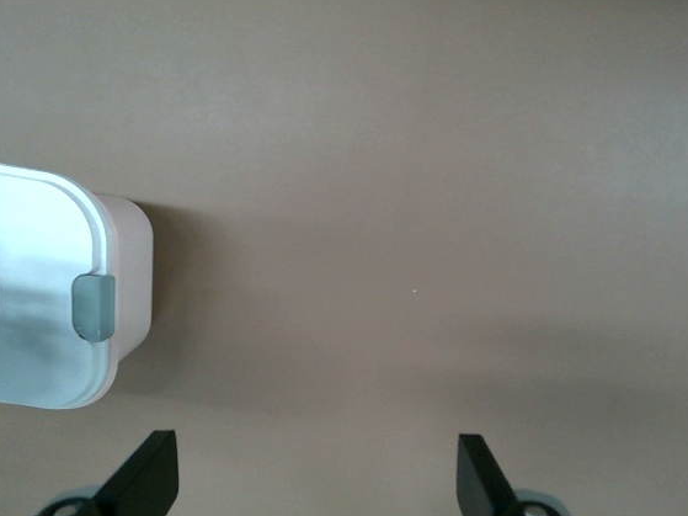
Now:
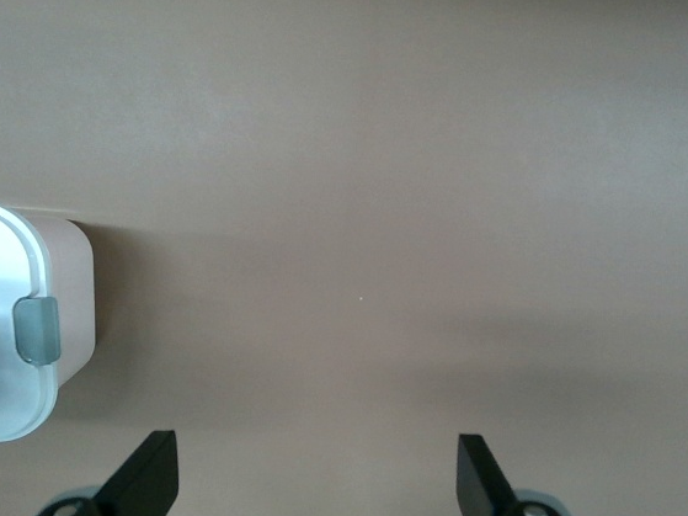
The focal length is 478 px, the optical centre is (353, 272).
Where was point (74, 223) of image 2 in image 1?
[136, 204]
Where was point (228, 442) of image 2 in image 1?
[271, 431]
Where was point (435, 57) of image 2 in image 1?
[508, 46]
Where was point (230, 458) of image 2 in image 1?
[272, 447]
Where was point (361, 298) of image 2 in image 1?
[414, 295]
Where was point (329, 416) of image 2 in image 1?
[374, 414]
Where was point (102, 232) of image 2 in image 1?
[163, 212]
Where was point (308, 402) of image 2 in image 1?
[353, 397]
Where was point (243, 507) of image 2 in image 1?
[282, 498]
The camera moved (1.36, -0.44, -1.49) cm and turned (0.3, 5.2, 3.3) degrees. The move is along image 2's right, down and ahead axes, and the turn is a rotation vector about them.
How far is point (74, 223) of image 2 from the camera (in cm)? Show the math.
Match in image 1: (136, 204)
Lens distortion: small
Corrected for the turn = (136, 204) rotated by (-0.3, -5.2, -3.3) degrees = (78, 218)
Shift in y = 218 - 223 = -5 px, too small to triangulate
Estimated depth ≈ 57.4 cm
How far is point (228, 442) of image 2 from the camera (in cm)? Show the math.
Match in image 1: (271, 431)
Lens distortion: small
Corrected for the turn = (271, 431) rotated by (-0.3, -5.2, -3.3) degrees = (235, 443)
Shift in x = 235 - 228 = 7 px, too small to triangulate
Estimated depth ≈ 62.6 cm
